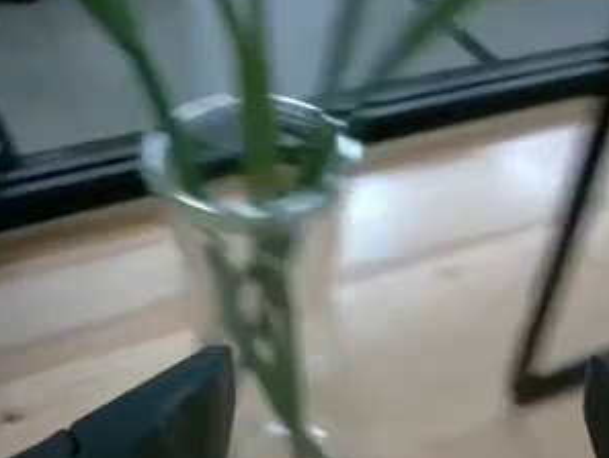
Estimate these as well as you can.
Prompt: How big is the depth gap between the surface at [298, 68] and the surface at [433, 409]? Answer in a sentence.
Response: Depth-wise, the surface at [298, 68] exceeds the surface at [433, 409] by 194.2 centimeters.

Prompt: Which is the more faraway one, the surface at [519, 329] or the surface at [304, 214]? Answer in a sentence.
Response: Between the surface at [519, 329] and the surface at [304, 214], the object deeper in the scene is the surface at [519, 329].

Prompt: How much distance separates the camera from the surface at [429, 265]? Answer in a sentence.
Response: The surface at [429, 265] has a depth from the camera of 31.8 centimeters.

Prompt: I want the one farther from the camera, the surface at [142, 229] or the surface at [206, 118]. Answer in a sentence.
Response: In terms of distance to the camera, between the surface at [142, 229] and the surface at [206, 118] the larger belongs to the surface at [142, 229].

